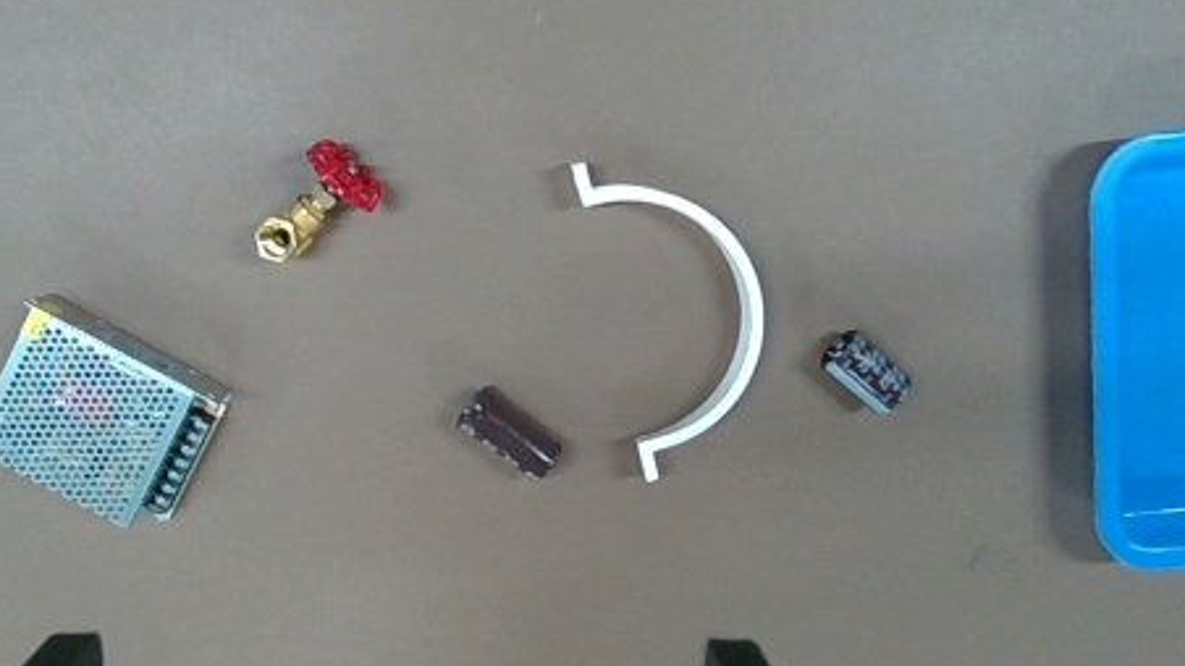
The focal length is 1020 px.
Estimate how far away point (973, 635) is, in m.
0.657
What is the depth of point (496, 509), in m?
0.651
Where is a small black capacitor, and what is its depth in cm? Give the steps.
Position in the image: (866, 371)
Endpoints: (827, 338), (898, 404)
Size in the image = sqrt((898 - 827)**2 + (404 - 338)**2) = 97 px
Real size ~ 5.7 cm
Distance = focal length * real size / size in the image = 1020 * 5.7 / 97 = 59.9 cm
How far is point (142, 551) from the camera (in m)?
0.661
